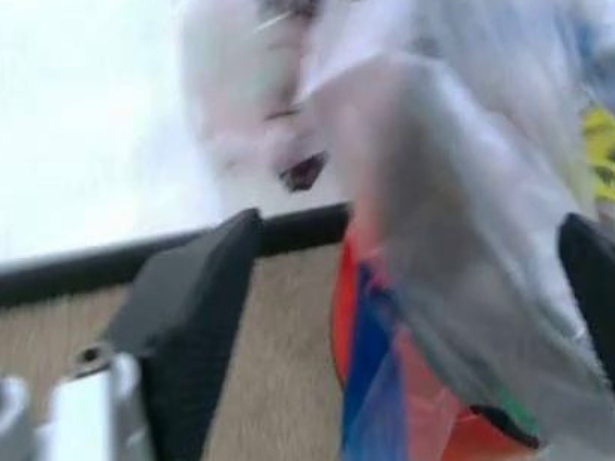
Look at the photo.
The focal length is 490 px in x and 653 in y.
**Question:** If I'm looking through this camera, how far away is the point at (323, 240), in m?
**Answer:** 0.635

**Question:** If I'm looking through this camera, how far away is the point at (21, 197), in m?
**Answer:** 0.510

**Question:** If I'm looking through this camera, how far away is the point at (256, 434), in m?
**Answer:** 0.517

